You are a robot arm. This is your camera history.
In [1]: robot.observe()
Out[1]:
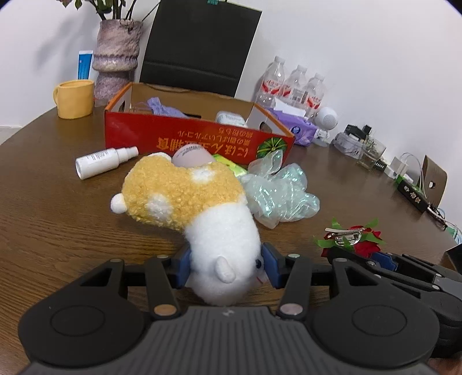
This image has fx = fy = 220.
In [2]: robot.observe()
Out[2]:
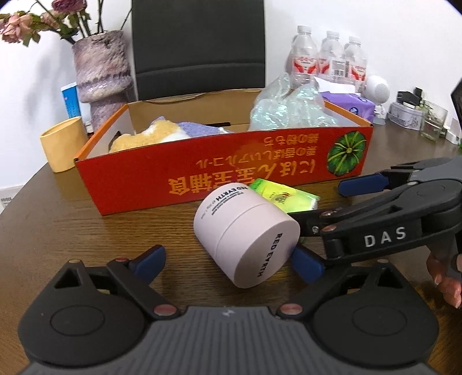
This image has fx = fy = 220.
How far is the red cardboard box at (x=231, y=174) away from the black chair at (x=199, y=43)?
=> 288 millimetres
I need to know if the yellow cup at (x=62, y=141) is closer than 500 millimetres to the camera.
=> yes
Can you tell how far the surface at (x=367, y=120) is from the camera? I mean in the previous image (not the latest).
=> 708 millimetres
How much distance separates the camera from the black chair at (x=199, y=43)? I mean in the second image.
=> 324 millimetres
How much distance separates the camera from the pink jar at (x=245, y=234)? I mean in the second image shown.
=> 116 millimetres
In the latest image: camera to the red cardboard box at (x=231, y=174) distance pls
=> 209 millimetres
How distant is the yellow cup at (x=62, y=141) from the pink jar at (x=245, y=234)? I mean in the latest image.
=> 361 millimetres
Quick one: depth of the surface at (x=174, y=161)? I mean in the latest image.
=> 188 millimetres
